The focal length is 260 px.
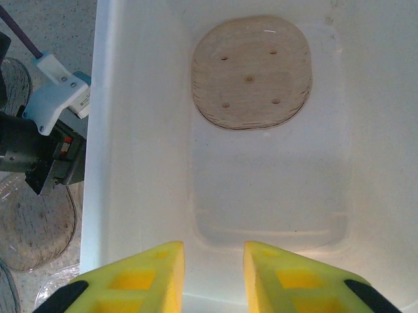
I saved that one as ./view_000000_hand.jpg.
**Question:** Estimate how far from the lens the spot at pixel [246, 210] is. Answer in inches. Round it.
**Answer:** 12 inches

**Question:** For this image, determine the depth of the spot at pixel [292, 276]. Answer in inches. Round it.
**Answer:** 3 inches

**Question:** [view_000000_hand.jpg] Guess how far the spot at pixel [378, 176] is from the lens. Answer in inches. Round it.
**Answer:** 11 inches

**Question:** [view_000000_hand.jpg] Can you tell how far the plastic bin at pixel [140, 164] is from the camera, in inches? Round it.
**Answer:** 8 inches

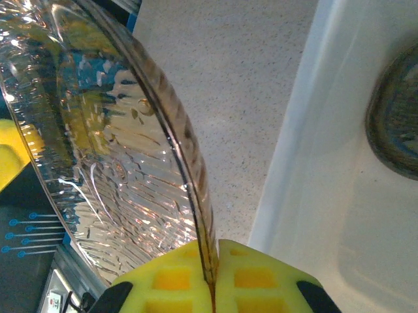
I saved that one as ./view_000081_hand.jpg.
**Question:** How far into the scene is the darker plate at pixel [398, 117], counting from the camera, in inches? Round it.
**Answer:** 10 inches

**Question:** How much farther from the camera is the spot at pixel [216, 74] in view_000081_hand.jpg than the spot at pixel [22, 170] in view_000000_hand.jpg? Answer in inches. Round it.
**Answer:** 8 inches

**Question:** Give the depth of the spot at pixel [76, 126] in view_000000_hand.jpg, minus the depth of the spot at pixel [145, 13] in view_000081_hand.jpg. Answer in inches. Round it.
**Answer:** -11 inches

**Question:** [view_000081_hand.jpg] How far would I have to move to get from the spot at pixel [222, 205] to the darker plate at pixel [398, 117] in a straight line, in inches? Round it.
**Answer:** 10 inches

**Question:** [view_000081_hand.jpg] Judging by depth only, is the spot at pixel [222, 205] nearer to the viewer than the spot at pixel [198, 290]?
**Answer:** nope

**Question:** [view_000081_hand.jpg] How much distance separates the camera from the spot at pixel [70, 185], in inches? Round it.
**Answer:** 7 inches

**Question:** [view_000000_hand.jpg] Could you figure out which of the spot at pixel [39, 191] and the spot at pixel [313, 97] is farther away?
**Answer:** the spot at pixel [313, 97]

